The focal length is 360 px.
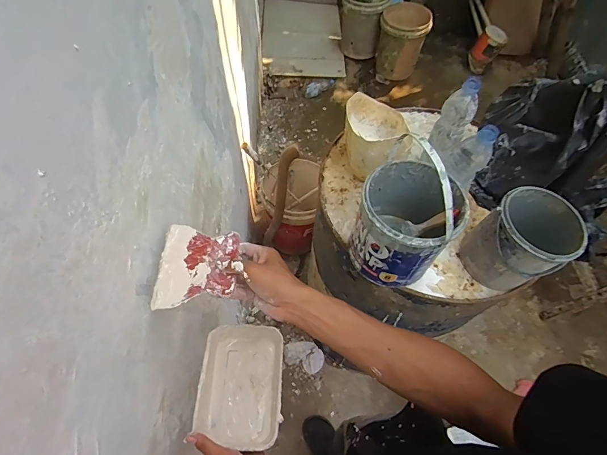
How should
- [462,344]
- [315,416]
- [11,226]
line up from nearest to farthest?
[11,226] < [315,416] < [462,344]

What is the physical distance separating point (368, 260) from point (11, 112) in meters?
0.584

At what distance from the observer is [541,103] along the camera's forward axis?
798 millimetres

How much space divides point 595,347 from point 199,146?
2005mm

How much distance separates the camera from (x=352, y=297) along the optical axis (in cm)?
97.8

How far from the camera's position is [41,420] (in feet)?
0.925

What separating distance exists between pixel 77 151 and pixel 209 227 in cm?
57.6

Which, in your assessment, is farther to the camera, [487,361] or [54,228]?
[487,361]

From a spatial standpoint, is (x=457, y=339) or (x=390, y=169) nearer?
(x=390, y=169)

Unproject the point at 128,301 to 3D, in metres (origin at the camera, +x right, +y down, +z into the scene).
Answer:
(-0.217, 0.093, 0.440)

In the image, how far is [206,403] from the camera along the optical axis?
55.6cm

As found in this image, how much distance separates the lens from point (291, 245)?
1811mm

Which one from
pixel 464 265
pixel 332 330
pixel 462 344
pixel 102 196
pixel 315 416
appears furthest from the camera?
pixel 462 344

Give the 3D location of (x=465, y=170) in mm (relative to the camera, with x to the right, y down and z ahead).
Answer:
(331, -116, 735)

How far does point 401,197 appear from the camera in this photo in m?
0.770

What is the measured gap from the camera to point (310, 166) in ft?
5.465

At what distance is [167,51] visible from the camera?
1.900 feet

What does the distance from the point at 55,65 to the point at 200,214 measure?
51.1 cm

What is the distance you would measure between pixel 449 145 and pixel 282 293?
0.611 meters

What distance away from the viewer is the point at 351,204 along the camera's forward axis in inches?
34.44

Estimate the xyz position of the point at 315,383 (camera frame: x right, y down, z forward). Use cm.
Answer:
(5.0, 67.2, 153.2)

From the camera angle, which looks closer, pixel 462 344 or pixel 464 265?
pixel 464 265

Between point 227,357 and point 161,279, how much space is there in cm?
20.0
